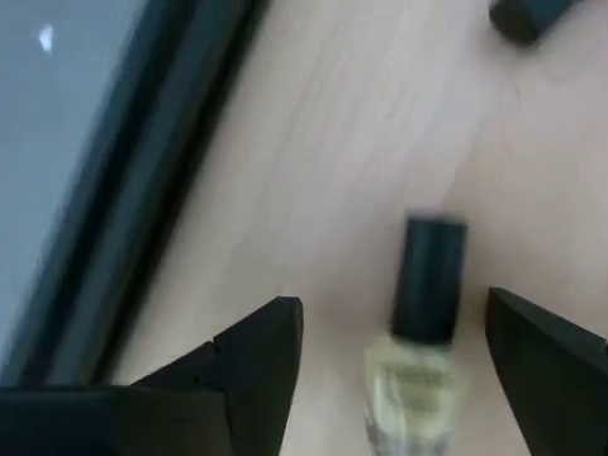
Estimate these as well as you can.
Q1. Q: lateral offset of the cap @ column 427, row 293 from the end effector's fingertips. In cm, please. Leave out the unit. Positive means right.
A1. 0.5

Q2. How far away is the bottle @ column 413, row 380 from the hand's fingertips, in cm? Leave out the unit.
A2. 2.4

